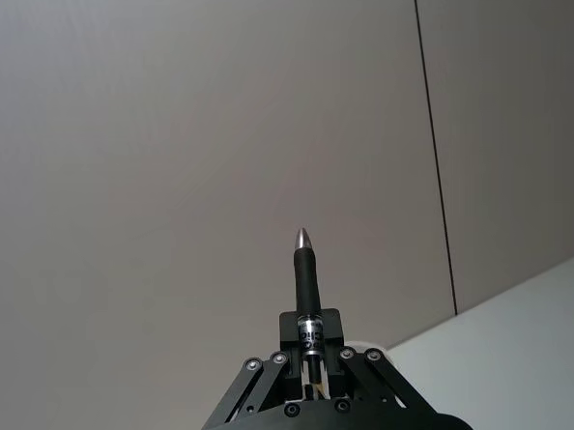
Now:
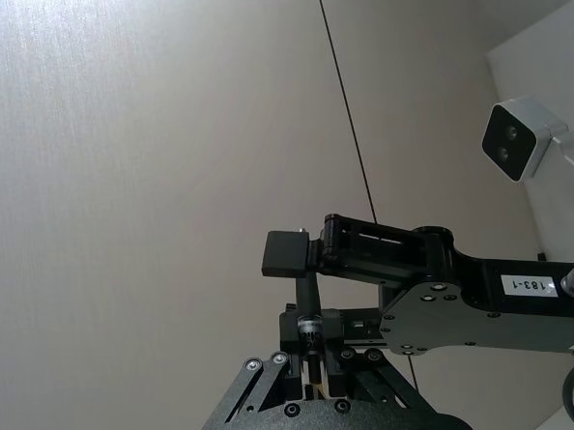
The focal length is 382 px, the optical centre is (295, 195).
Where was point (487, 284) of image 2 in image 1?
moved
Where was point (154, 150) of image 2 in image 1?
out of view
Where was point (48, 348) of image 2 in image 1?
[99, 155]
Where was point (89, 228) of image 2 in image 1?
[122, 39]
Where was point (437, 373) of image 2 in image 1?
[467, 212]
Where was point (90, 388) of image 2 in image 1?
[141, 194]
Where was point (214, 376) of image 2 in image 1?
[252, 193]
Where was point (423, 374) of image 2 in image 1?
[453, 211]
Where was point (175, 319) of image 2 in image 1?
[214, 138]
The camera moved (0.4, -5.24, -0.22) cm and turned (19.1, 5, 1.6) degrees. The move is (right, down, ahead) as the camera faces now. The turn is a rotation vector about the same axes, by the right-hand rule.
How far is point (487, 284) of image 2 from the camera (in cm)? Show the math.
Same point in image 1: it moved, so can't triangulate
Estimated depth ≈ 16.2 cm
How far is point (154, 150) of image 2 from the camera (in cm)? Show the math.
Same point in image 1: out of view, so can't triangulate
Estimated depth ≈ 41.7 cm
